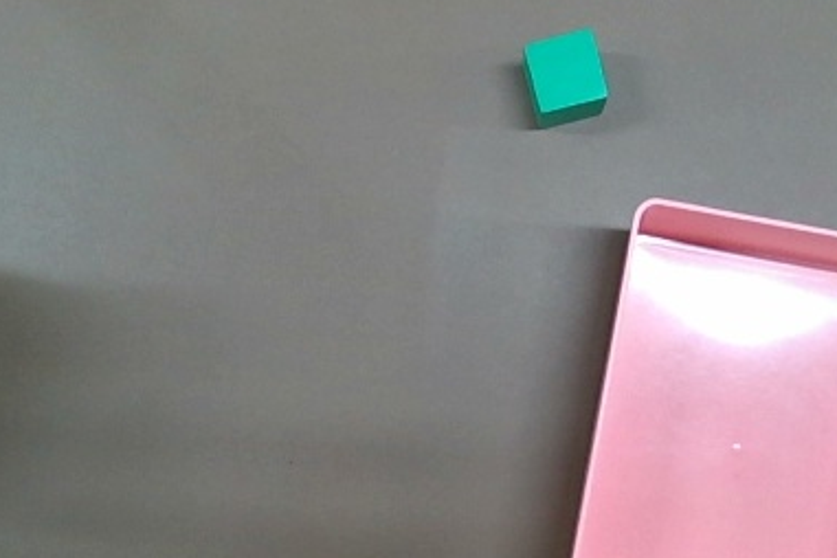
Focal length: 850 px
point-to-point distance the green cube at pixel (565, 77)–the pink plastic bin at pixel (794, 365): 27.1 cm.
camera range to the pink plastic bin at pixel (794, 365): 64.5 cm.
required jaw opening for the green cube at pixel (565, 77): 4.9 cm.
